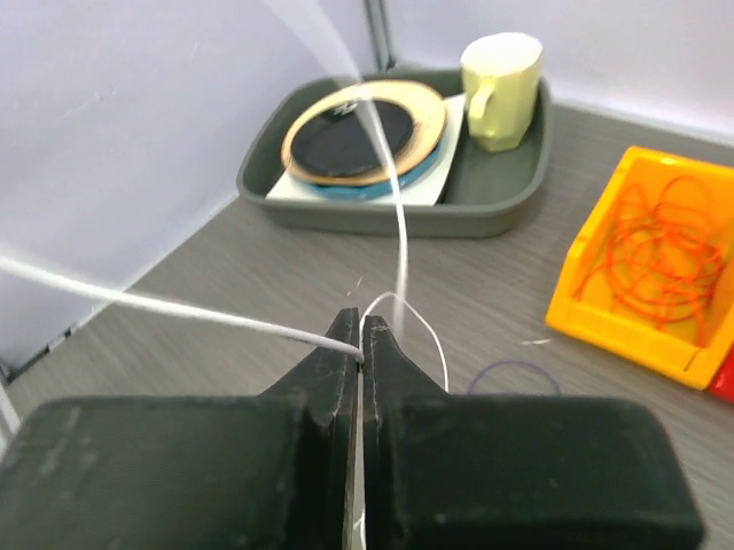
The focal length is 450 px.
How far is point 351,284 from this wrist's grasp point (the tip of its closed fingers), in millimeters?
330

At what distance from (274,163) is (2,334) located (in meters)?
0.39

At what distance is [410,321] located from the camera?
1.432ft

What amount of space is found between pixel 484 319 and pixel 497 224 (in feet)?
0.32

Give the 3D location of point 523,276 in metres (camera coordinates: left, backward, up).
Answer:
(-0.152, -0.440, -0.002)

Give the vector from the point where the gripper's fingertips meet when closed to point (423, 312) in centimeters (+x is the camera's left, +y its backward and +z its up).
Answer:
(-5.6, -29.0, -1.9)

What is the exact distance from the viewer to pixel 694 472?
1.026 feet

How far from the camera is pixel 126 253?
602 mm

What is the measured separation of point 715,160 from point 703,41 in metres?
0.13

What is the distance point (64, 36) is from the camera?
1.486 feet

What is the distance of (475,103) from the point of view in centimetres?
46.4

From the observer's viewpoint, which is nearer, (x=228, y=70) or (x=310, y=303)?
(x=310, y=303)

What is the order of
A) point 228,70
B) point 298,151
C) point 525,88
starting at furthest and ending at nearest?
point 228,70 → point 298,151 → point 525,88

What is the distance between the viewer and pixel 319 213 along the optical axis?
0.50 meters

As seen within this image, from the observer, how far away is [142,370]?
46.7 centimetres

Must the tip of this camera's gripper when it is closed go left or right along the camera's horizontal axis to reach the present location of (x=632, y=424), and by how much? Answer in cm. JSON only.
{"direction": "right", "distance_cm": 2.2}

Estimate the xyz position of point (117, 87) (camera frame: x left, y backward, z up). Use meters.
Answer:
(0.287, -0.507, 0.213)

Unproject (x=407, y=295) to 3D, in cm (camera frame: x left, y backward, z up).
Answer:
(-3.9, -45.6, -2.1)

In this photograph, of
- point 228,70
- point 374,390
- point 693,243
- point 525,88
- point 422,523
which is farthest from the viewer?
point 228,70

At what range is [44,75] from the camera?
45.5 cm

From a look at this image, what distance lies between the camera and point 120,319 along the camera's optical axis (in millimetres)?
519

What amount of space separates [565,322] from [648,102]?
365mm

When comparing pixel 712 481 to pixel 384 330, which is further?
pixel 712 481

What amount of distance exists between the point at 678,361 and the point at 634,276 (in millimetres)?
106

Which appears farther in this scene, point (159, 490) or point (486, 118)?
point (486, 118)

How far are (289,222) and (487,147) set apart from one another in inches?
10.13

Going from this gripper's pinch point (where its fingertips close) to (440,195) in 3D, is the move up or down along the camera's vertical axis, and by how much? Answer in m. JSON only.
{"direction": "up", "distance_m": 0.103}
